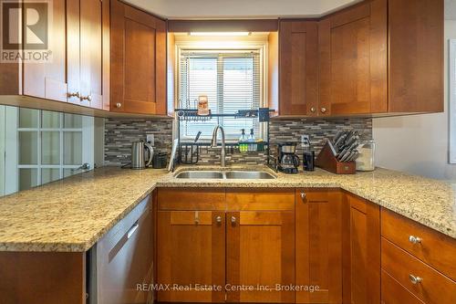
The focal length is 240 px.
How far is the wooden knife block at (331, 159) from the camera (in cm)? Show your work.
Edge pixels: (320, 151), (354, 173)
True size ≈ 31.4 cm
Size in the image = √((354 − 320)² + (173 − 151)²) = 40 px
Depth = focal length × true size ÷ size in the image = 240 × 31.4 ÷ 40 = 188.4 cm
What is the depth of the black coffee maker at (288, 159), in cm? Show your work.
Edge pixels: (288, 142), (288, 173)
True size ≈ 24.6 cm
Size in the image = 173 − 142 = 31 px
Depth = focal length × true size ÷ size in the image = 240 × 24.6 ÷ 31 = 190.5 cm
